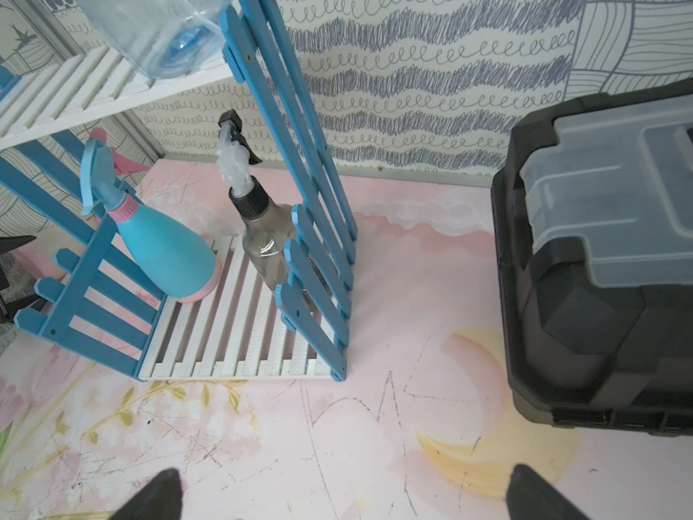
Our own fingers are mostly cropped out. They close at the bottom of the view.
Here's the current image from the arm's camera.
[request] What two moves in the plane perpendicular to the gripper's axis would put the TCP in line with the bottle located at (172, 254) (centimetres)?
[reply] 21 cm left; 7 cm down
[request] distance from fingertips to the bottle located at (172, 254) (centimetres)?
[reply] 41 cm
